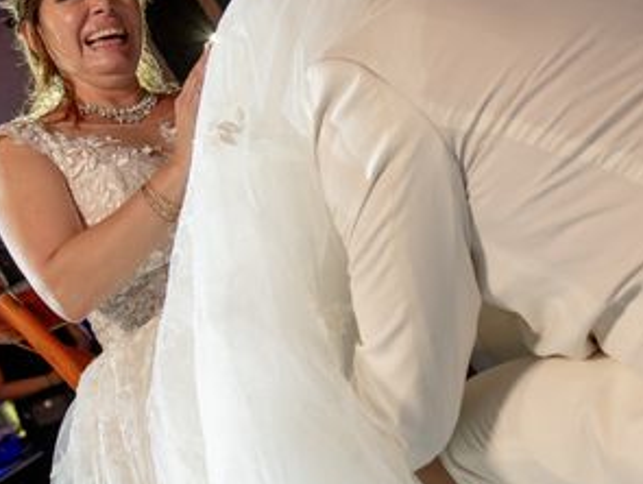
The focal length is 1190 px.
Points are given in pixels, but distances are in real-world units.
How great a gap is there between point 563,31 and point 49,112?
1394 mm

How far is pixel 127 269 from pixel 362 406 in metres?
0.80

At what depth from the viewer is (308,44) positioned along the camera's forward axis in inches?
56.8

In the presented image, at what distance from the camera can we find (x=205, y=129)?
5.00 feet

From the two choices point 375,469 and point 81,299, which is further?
point 81,299

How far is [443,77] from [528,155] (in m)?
0.12

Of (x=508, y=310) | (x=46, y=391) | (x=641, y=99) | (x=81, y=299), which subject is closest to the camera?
(x=641, y=99)

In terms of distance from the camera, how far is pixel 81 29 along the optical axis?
236 centimetres

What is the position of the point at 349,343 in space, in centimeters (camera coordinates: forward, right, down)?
(149, 4, 13)

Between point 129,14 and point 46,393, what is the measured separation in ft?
13.5

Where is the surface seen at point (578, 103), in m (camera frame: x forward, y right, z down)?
(1.22, 0.27, -0.14)

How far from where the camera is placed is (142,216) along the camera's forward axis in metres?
2.04

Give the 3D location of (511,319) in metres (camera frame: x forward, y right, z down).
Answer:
(1.50, 0.24, 0.10)

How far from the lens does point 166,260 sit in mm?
2278

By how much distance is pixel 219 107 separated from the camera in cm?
152

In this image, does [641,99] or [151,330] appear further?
[151,330]

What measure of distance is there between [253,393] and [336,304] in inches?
6.1

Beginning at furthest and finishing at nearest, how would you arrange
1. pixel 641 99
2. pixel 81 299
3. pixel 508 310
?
pixel 81 299 → pixel 508 310 → pixel 641 99

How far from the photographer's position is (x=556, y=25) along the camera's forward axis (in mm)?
1258

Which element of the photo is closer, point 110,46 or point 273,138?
point 273,138

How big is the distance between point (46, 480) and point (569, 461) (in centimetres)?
376

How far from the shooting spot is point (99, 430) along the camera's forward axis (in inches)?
80.2

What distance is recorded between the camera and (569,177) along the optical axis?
1224 millimetres
